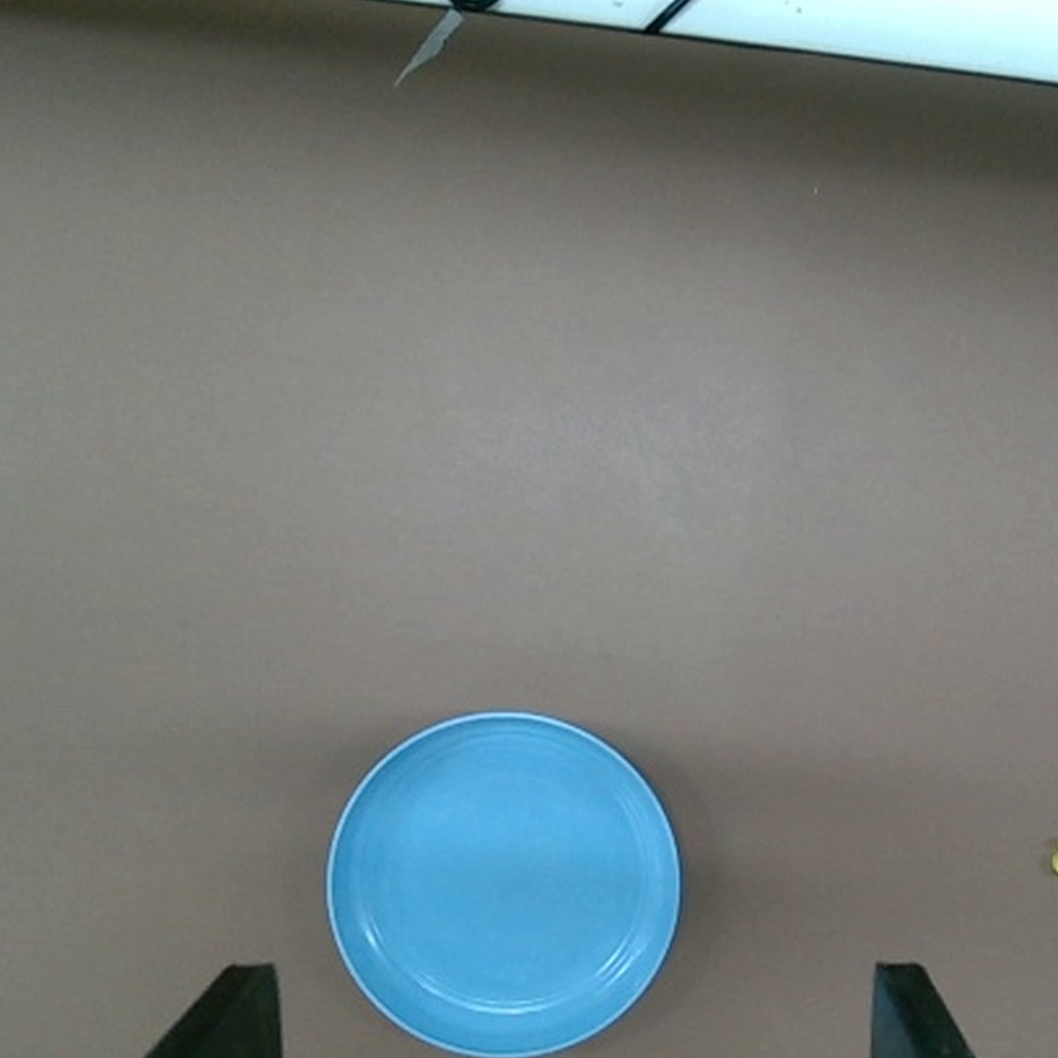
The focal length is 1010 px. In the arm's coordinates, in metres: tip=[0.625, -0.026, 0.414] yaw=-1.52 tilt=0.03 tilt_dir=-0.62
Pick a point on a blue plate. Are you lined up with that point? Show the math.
Blue plate: at (504, 882)
Spot straight below the gripper: (611, 668)
Error right in the picture ≈ -0.064 m
Error up in the picture ≈ -0.124 m
Picture right, in the arm's axes = (cos(yaw), sin(yaw)) = (cos(-1.52), sin(-1.52)) = (0.051, -0.999)
Picture up, in the arm's axes = (-sin(yaw), cos(yaw)) = (0.999, 0.051)
Move = error right × picture right + error up × picture up = -0.064 × (0.051, -0.999) + (-0.124) × (0.999, 0.051) = (-0.127, 0.058) m
Target = tip + move = (0.625, -0.026) + (-0.127, 0.058) = (0.498, 0.032) m
Length of the move = √((-0.127)² + 0.058²) = 0.140 m
Lined up (within 0.02 m)? 0.140 ≥ 0.02, so no
